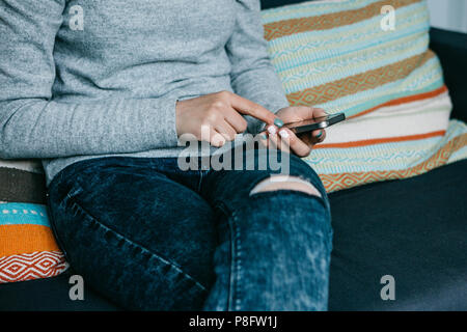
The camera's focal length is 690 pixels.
How much distance lies between the smartphone at (314, 123) and the blue jeans at (193, 234), point to point? [meters] A rough figure will do.

0.3

As seen in the photo, which lies farther from the camera: the surface at (433, 174) or the smartphone?

surface at (433, 174)

Could you estimate how far the blue jeans at (193, 234) is from the camera? [meters] A rough figure will do.

1.0

